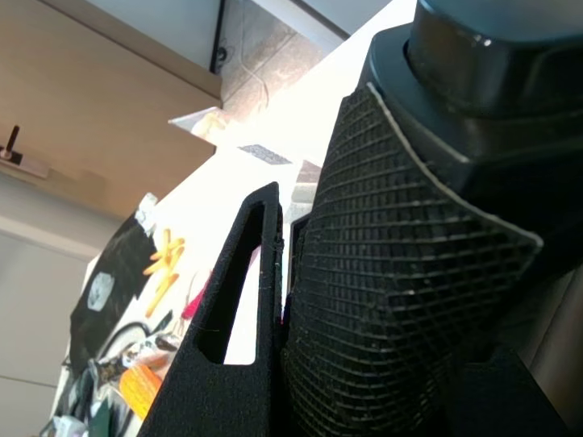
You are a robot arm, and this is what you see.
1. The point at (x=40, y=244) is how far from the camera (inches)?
80.4 in
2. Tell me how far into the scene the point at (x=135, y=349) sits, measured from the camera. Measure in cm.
69.2 cm
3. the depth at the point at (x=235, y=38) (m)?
3.342 m
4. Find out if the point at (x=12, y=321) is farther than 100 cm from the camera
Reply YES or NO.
YES
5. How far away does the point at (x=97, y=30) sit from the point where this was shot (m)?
2.804 m
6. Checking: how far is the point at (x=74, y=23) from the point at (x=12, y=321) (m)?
1.638 m
